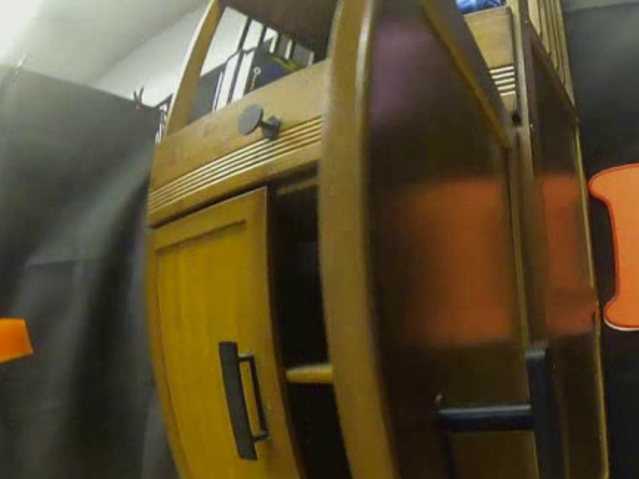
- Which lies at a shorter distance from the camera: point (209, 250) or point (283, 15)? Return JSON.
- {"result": "point (209, 250)"}
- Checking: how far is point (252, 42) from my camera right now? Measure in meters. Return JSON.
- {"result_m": 0.947}
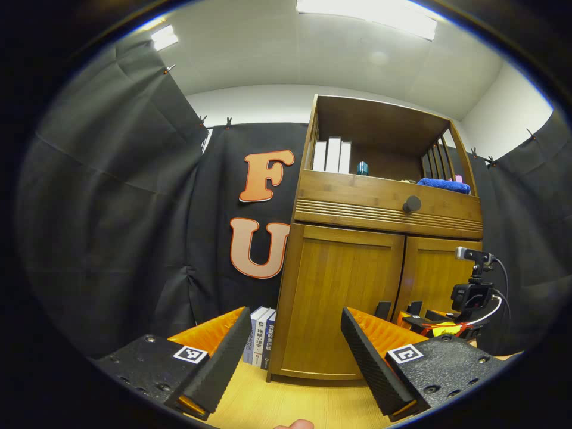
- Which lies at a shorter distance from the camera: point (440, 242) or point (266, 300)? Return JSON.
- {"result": "point (440, 242)"}
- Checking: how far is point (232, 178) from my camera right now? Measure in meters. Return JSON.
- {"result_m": 0.982}
